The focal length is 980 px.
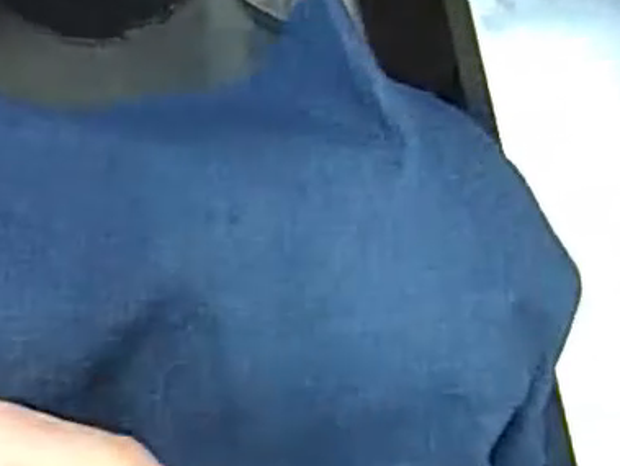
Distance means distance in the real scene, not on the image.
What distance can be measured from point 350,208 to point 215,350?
0.065 metres

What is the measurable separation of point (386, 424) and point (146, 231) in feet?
0.344

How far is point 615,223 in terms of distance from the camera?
40.0 centimetres

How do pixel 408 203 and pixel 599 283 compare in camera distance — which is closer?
pixel 408 203

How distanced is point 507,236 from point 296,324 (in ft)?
0.269

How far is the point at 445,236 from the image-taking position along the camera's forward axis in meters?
0.331

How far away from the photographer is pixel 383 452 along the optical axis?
1.160ft

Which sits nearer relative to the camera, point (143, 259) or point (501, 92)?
point (143, 259)

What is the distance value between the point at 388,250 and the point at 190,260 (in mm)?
65

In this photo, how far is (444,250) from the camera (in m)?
0.329

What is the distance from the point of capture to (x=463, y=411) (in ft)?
1.101

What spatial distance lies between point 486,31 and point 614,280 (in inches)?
4.69

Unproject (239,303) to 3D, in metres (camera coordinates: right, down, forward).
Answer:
(-0.023, 0.022, 0.321)

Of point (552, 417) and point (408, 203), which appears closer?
point (408, 203)

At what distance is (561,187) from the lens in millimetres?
405

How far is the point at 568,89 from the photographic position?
413mm

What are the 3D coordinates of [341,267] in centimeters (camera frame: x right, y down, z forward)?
(1.0, 1.1, 32.2)

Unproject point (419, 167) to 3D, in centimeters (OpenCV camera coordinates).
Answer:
(3.8, -2.3, 33.7)

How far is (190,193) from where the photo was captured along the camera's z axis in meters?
0.333

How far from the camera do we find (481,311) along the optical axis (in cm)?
32.8

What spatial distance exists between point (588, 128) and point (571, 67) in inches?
1.10
